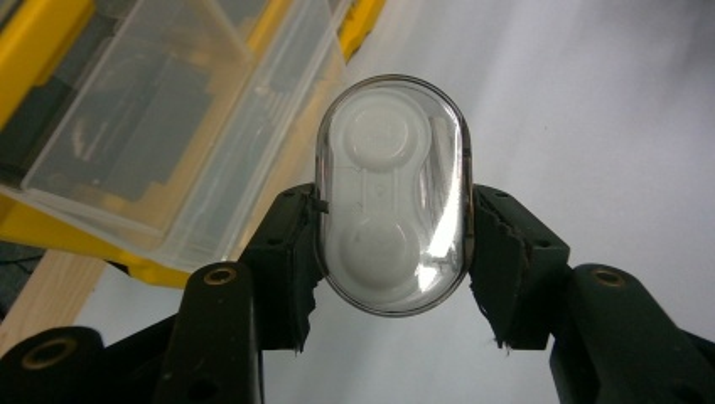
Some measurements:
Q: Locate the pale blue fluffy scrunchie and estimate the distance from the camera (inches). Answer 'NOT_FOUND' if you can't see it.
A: NOT_FOUND
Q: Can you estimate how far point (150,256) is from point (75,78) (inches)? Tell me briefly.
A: About 3.6 inches apart.
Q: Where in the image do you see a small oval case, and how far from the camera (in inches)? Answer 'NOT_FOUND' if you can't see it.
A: (393,194), 3.1 inches
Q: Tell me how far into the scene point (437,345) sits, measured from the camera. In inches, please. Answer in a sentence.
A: Its depth is about 10.3 inches.
